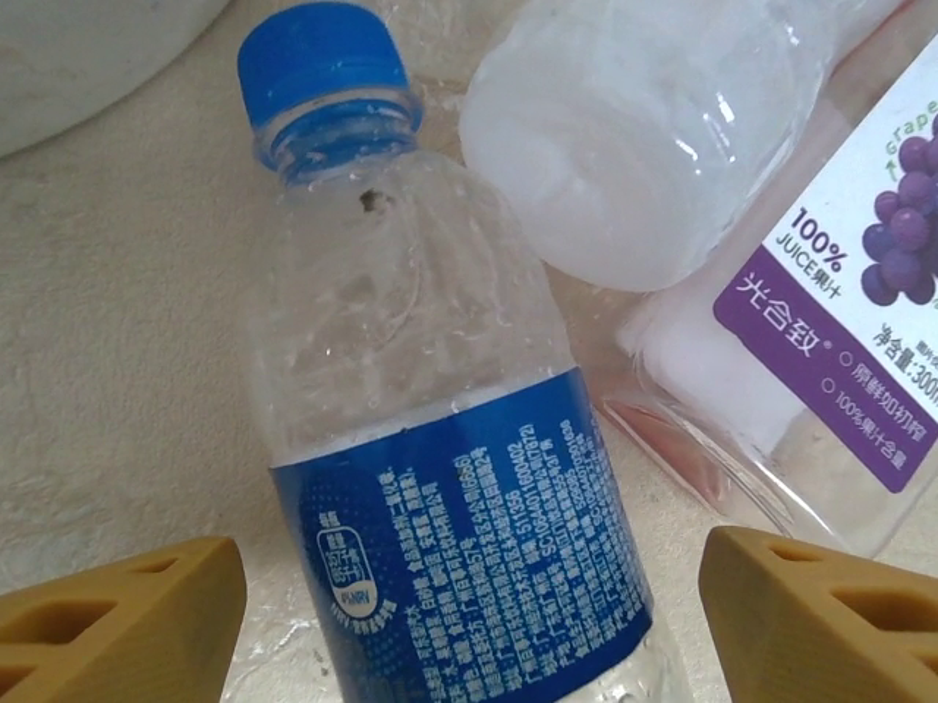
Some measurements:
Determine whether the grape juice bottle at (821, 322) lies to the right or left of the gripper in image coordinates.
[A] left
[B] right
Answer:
B
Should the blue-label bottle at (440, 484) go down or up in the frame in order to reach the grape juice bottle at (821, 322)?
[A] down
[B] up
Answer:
B
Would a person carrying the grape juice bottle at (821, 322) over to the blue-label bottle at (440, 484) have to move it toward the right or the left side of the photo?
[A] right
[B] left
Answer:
B
